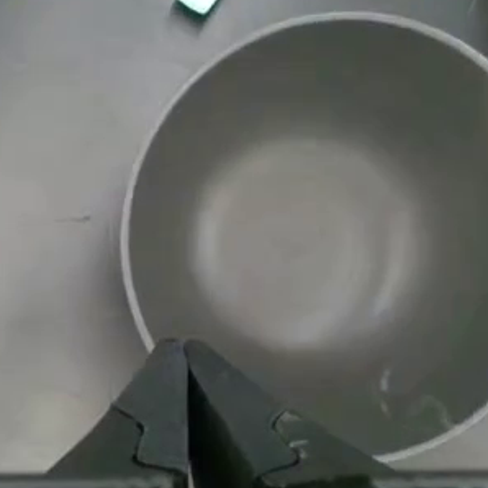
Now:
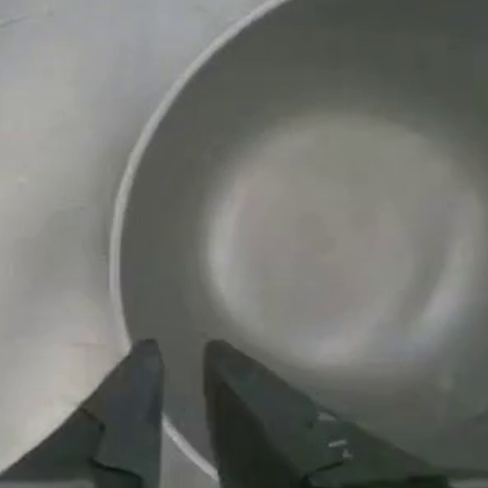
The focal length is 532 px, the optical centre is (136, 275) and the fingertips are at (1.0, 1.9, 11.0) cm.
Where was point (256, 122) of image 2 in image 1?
[232, 144]
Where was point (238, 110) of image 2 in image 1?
[218, 132]
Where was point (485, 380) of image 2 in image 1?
[413, 367]
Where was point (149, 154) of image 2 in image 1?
[146, 168]
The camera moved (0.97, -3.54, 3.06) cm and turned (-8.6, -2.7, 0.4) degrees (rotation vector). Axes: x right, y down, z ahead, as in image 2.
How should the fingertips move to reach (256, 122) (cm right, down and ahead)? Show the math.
Same point in image 1: (232, 144)
Lens distortion: small
Corrected for the turn = (232, 144) rotated by (8.6, 2.7, -0.4) degrees = (263, 53)
Shift in y = 53 - 122 = -69 px
Pixels from centre = 53 - 275 = -222 px
Depth = (focal length · move down - pixels from centre · move ahead) / shift = (532 · (-3.54) - (-222) · 3.06) / (-69) = (-1883.28 - (-679.32)) / (-69) = -1203.96 / (-69) = 17.4 cm
Right of the camera = (x - centre x) · depth / focal length = (256 - 136) · 17.4 / 532 = 3.9 cm
Down from the camera = (y - centre y) · depth / focal length = (122 - 275) · 17.4 / 532 = -5.0 cm
Offset = (right, down, depth) - fingertips = (3.9, -5.0, 17.4) - (1.0, 1.9, 11.0) = (2.9, -6.9, 6.4) cm
Between the fingers? no
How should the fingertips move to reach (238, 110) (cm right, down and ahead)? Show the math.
Same point in image 1: (218, 132)
Lens distortion: small
Corrected for the turn = (218, 132) rotated by (8.6, 2.7, -0.4) degrees = (248, 40)
Shift in y = 40 - 110 = -70 px
Pixels from centre = 40 - 275 = -235 px
Depth = (focal length · move down - pixels from centre · move ahead) / shift = (532 · (-3.54) - (-235) · 3.06) / (-70) = (-1883.28 - (-719.1)) / (-70) = -1164.18 / (-70) = 16.6 cm
Right of the camera = (x - centre x) · depth / focal length = (238 - 136) · 16.6 / 532 = 3.2 cm
Down from the camera = (y - centre y) · depth / focal length = (110 - 275) · 16.6 / 532 = -5.1 cm
Offset = (right, down, depth) - fingertips = (3.2, -5.1, 16.6) - (1.0, 1.9, 11.0) = (2.2, -7.0, 5.6) cm
Between the fingers? no
